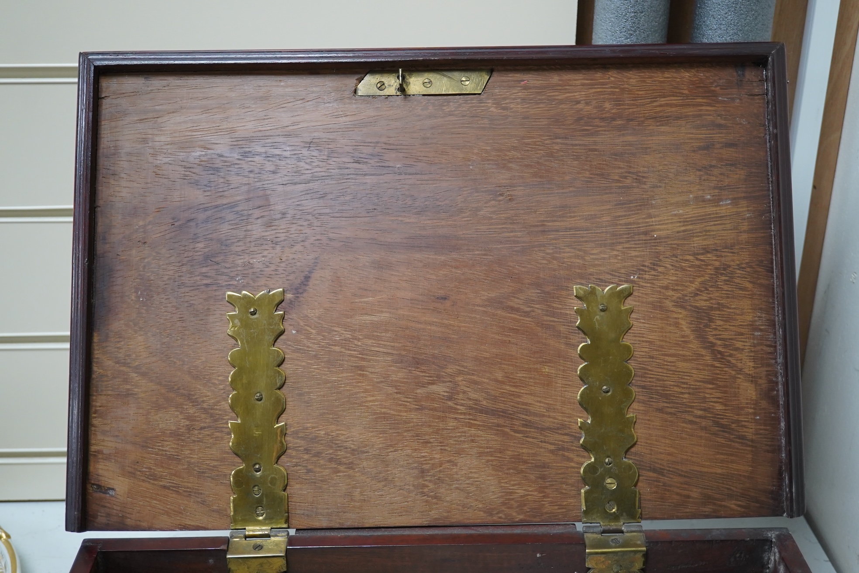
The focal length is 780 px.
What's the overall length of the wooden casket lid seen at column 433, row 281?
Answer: 45.7 centimetres
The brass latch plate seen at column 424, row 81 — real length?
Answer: 8.3 centimetres
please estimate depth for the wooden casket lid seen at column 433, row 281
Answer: 50.7 centimetres
